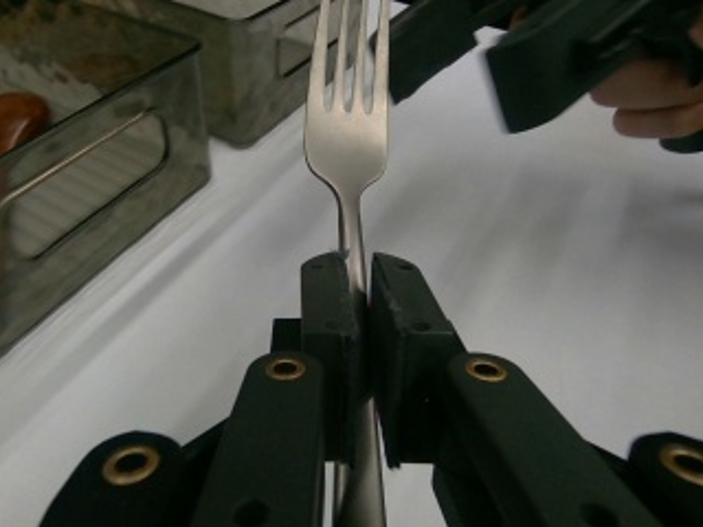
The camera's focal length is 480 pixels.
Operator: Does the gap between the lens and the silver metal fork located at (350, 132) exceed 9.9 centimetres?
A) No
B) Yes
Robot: B) Yes
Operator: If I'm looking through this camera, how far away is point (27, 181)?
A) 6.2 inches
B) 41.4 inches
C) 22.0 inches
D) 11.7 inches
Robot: A) 6.2 inches
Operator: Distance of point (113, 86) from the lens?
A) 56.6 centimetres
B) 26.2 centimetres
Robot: B) 26.2 centimetres
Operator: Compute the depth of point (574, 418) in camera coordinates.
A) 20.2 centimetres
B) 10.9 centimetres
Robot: A) 20.2 centimetres
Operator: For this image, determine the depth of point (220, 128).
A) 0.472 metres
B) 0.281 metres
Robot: B) 0.281 metres
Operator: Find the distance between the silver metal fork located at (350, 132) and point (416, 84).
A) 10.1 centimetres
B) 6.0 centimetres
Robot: B) 6.0 centimetres
